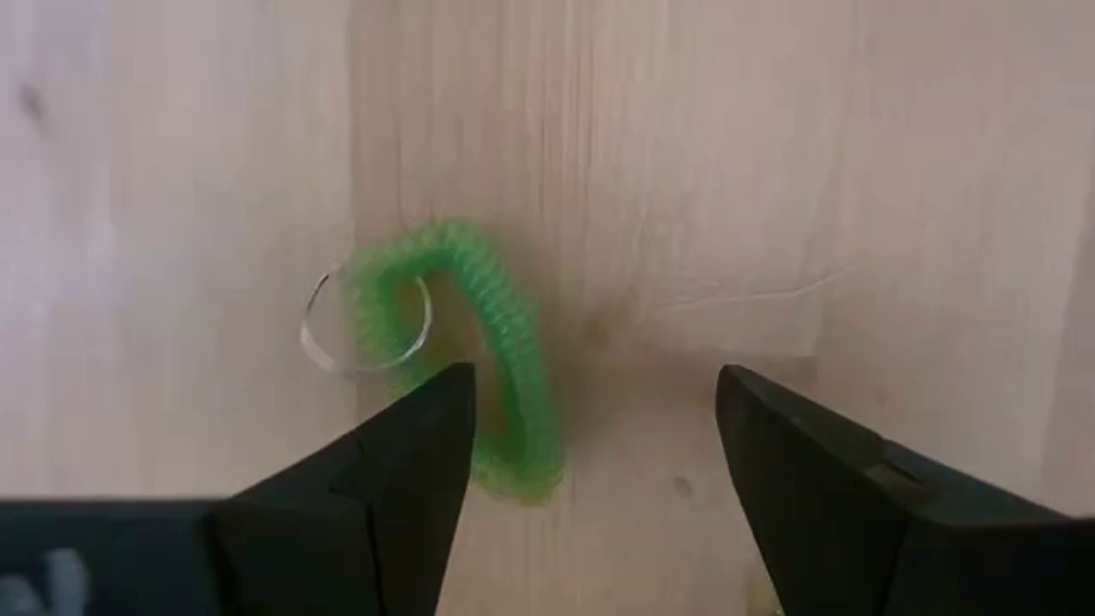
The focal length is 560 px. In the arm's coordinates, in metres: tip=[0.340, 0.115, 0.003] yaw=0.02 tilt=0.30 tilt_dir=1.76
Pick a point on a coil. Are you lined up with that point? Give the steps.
Coil: pixel (520, 435)
Where the gripper would land: (599, 397)
Offset right in the image ≈ -0.016 m
Offset up in the image ≈ -0.007 m
Image right, in the arm's axes = (cos(yaw), sin(yaw)) = (cos(0.02), sin(0.02)) = (1.000, 0.020)
Image up, in the arm's axes = (-sin(yaw), cos(yaw)) = (-0.020, 1.000)
Move = offset right · image right + offset up · image up = -0.016 · (1.000, 0.020) + (-0.007) · (-0.020, 1.000) = (-0.016, -0.007) m
Goal = tip + move = (0.340, 0.115) + (-0.016, -0.007) = (0.324, 0.108) m
Distance to move = √((-0.016)² + (-0.007)²) = 0.017 m
Lined up (within 0.02 m)? 0.017 < 0.02, so yes
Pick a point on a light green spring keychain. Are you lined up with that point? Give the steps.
Light green spring keychain: pixel (512, 370)
Where the gripper would land: (599, 397)
Offset right in the image ≈ -0.018 m
Offset up in the image ≈ 0.006 m
Image right, in the arm's axes = (cos(yaw), sin(yaw)) = (cos(0.02), sin(0.02)) = (1.000, 0.020)
Image up, in the arm's axes = (-sin(yaw), cos(yaw)) = (-0.020, 1.000)
Move = offset right · image right + offset up · image up = -0.018 · (1.000, 0.020) + 0.006 · (-0.020, 1.000) = (-0.018, 0.006) m
Goal = tip + move = (0.340, 0.115) + (-0.018, 0.006) = (0.322, 0.121) m
Distance to move = √((-0.018)² + 0.006²) = 0.019 m
Lined up (within 0.02 m)? 0.019 < 0.02, so yes
